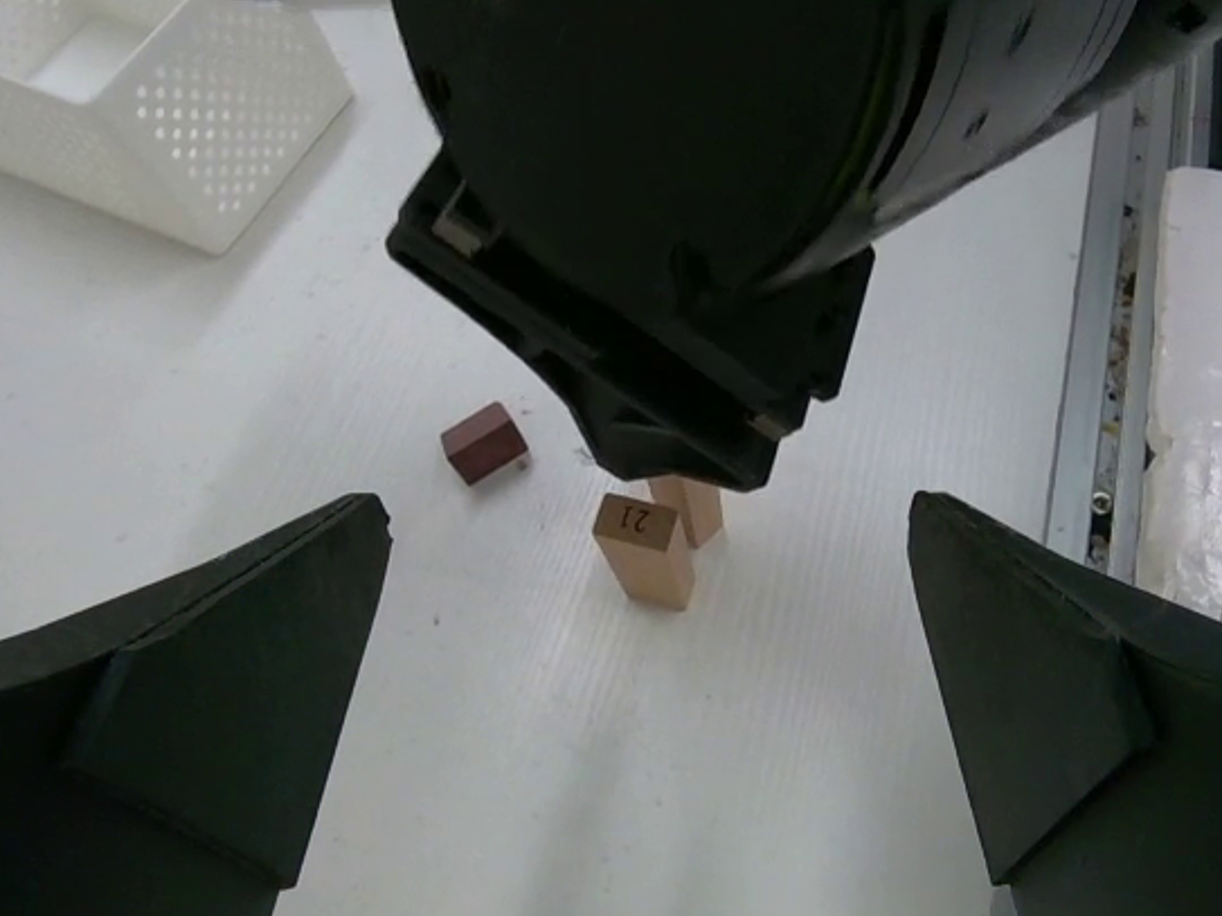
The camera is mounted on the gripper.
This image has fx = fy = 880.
* **the small dark reddish-brown block near (480, 444) width, estimated:** 0.03 meters
* **real distance the small dark reddish-brown block near (480, 444) to the perforated white basket near (156, 100):** 0.20 meters
